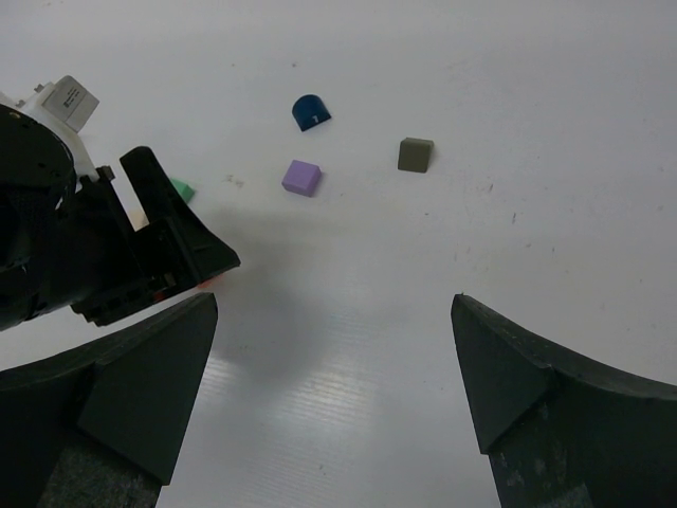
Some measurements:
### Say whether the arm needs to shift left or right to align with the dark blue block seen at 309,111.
left

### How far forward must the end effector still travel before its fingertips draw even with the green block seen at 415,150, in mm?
around 254 mm

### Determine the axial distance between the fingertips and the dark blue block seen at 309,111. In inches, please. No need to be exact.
around 13 in

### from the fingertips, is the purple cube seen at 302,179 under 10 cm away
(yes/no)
no

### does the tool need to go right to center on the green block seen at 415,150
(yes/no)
yes

